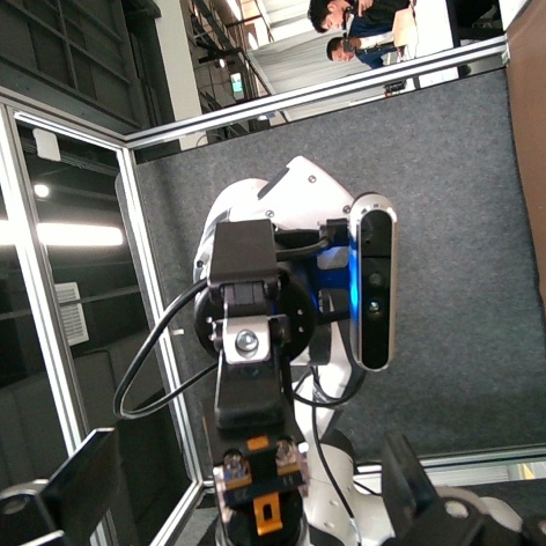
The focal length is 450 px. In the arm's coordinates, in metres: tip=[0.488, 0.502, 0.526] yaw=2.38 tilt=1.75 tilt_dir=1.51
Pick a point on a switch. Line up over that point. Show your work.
Switch: at (263, 492)
Where the gripper would land: (254, 442)
Gap right in the picture ~ 0.010 m
Gap up in the picture ~ 0.015 m (measured parallel to the ground, though from here the point appears below the landing spot)
Picture right, in the arm's axes = (cos(yaw), sin(yaw)) = (cos(2.38), sin(2.38)) = (-0.724, 0.690)
Picture up, in the arm's axes = (-sin(yaw), cos(yaw)) = (-0.690, -0.724)
Move = gap right * picture right + gap up * picture up = 0.010 * (-0.724, 0.690) + 0.015 * (-0.690, -0.724) = (-0.018, -0.004) m
Goal = tip + move = (0.488, 0.502) + (-0.018, -0.004) = (0.470, 0.498) m
Distance to move = sqrt((-0.018)**2 + (-0.004)**2) = 0.018 m
Lined up before moving (within 0.02 m)? 0.018 < 0.02, so yes
